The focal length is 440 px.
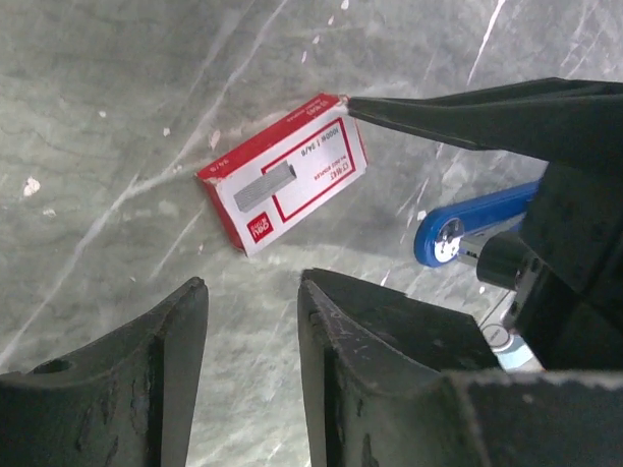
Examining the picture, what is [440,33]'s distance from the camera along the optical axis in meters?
0.229

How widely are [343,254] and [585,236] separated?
11.7 centimetres

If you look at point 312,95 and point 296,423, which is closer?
point 312,95

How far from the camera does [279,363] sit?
0.232 meters

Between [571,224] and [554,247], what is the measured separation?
1.0cm

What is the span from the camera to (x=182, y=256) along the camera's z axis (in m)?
0.176

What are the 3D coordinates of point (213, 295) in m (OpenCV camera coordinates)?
(-0.044, 0.027, 0.191)

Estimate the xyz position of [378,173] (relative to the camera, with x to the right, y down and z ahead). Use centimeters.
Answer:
(3.4, -3.1, 23.3)

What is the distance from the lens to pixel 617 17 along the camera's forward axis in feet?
1.123

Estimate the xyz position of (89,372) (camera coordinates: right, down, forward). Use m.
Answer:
(-0.036, 0.022, 0.067)

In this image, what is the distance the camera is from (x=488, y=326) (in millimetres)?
370

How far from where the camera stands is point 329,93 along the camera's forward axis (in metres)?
0.198

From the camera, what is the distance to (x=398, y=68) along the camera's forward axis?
0.719ft

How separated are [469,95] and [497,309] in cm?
25.2

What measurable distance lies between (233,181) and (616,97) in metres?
0.114

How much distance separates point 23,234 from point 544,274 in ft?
0.596

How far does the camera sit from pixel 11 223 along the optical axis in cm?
13.2

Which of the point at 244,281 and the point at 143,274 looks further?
the point at 244,281

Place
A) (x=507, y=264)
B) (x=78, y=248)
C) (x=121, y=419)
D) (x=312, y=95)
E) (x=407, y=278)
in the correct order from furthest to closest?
(x=407, y=278) → (x=507, y=264) → (x=312, y=95) → (x=78, y=248) → (x=121, y=419)

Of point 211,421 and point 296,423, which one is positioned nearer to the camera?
point 211,421

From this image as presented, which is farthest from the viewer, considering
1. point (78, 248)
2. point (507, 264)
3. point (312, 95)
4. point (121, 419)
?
point (507, 264)

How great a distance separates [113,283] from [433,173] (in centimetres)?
18.5

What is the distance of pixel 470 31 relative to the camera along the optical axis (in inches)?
9.61
